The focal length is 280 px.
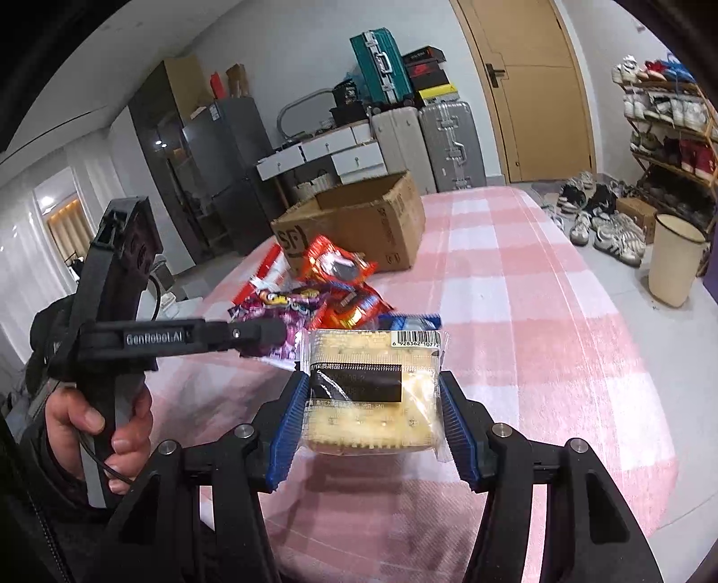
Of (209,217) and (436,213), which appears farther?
(209,217)

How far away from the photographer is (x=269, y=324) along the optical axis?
169 mm

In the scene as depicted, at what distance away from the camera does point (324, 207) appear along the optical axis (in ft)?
1.853

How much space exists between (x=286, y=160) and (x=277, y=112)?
0.757 m

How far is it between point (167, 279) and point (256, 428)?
2.439m

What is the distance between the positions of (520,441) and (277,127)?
309.8cm

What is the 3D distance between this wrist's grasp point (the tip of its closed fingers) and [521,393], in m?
0.144

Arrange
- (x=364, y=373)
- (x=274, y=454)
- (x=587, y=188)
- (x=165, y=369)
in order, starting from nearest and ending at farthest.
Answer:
(x=274, y=454)
(x=364, y=373)
(x=165, y=369)
(x=587, y=188)

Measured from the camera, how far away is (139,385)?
4.78 inches

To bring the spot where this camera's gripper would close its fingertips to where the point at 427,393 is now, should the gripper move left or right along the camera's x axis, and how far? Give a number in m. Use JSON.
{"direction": "right", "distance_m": 0.022}

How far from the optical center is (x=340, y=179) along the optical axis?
6.985 feet

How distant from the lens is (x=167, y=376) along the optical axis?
38.7 cm

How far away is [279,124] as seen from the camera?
7.279 ft

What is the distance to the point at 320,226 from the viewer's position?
415 millimetres

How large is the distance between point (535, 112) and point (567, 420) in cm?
280.6

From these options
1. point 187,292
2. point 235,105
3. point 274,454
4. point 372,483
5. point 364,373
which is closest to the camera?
point 274,454

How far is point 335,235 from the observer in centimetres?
41.5

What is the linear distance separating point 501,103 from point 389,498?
110.59 inches

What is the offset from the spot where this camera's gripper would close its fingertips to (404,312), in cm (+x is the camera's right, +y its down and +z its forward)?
(3.8, -3.4, 20.5)

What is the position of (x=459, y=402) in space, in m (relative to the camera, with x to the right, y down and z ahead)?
(0.032, 0.034, 0.093)

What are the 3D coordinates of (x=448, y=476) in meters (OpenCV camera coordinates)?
(0.054, 0.117, 0.164)

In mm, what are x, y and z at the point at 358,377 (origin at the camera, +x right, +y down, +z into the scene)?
(-5, 28, 113)

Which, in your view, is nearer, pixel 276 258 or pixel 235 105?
pixel 276 258

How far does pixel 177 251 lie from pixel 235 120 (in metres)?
2.068

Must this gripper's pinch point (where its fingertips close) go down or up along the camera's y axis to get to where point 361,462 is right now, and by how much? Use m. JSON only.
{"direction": "down", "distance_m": 0.083}

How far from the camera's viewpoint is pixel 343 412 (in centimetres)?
10.7

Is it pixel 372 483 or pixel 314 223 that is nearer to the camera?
pixel 372 483
